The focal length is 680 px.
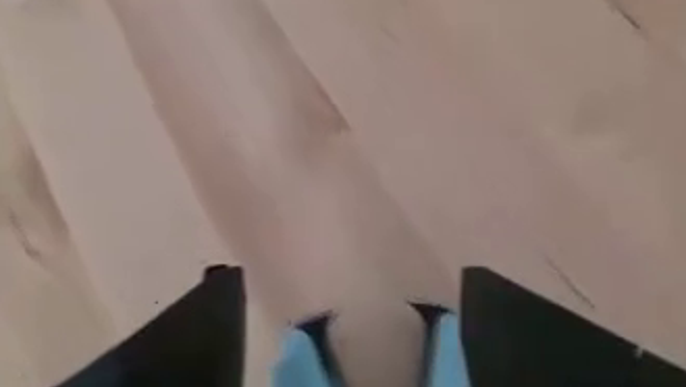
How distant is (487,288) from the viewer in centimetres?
9.9

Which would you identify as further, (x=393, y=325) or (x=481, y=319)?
(x=393, y=325)

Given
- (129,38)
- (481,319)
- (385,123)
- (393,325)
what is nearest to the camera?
(481,319)

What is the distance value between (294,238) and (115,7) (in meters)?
0.111

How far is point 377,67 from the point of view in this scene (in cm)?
21.7

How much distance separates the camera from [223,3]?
0.761 feet

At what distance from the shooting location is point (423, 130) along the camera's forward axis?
208mm

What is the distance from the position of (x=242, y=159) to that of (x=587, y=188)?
102mm

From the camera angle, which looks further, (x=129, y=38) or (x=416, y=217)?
(x=129, y=38)

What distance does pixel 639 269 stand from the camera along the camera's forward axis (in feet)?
0.614

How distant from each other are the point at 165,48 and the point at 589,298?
15.4 cm

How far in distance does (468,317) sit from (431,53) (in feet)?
0.429

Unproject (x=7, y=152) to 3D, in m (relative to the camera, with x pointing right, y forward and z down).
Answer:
(-0.112, 0.217, -0.014)

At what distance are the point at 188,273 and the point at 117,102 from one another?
2.60 inches

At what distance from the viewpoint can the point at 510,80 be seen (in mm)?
212

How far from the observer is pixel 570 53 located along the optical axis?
0.700ft

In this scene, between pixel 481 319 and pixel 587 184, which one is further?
pixel 587 184

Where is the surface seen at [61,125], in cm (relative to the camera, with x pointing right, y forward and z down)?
(-9.4, 21.9, -2.3)

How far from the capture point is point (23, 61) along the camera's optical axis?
230 mm

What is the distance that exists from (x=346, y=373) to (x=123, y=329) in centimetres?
6.6

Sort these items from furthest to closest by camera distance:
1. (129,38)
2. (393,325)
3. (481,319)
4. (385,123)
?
(129,38), (385,123), (393,325), (481,319)

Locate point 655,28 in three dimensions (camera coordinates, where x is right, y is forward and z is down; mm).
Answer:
(97, 214, -51)

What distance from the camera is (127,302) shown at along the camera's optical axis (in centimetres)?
19.5
